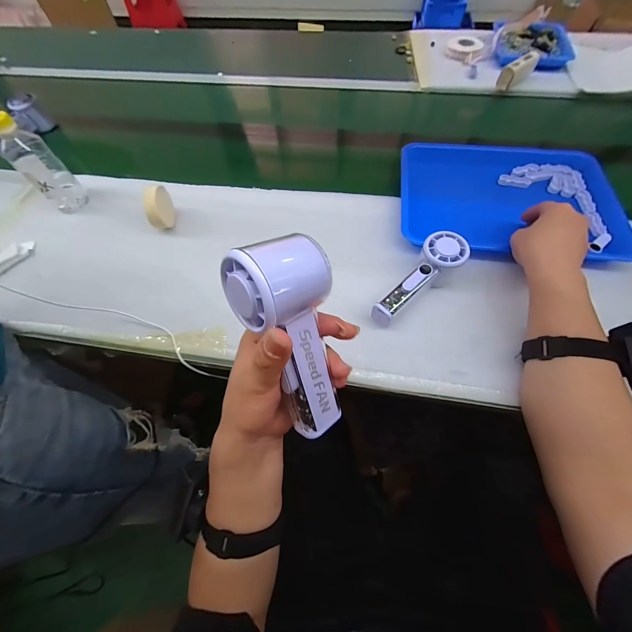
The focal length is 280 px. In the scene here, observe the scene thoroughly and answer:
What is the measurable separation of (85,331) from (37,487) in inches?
7.37

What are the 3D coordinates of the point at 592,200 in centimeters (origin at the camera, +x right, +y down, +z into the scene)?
(46.0, -19.3, 46.6)

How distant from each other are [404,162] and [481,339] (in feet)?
1.16

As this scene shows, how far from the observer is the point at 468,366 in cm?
34.4

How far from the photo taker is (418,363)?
13.87 inches

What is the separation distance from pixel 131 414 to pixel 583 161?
921 millimetres

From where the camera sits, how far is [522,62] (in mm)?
640

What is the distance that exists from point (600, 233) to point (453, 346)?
33.1 centimetres

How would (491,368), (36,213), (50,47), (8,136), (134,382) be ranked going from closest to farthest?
(491,368)
(8,136)
(36,213)
(134,382)
(50,47)

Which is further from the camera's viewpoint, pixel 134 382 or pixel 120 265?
pixel 134 382

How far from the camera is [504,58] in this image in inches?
28.39

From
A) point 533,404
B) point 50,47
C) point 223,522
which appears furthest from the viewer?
point 50,47

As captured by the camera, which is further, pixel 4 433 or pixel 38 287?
pixel 38 287

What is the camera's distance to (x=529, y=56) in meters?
0.65

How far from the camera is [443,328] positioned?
373mm

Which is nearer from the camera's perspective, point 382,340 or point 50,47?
point 382,340

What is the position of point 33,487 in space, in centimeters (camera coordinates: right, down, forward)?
(-29.4, 17.8, 29.1)

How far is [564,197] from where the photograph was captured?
482mm

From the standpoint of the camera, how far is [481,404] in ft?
1.08

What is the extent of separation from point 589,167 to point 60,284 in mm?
923

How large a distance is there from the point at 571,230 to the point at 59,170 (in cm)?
77.3

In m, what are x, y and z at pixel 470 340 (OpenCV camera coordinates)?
(0.196, 0.031, 0.356)

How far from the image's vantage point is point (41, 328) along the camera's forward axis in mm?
388
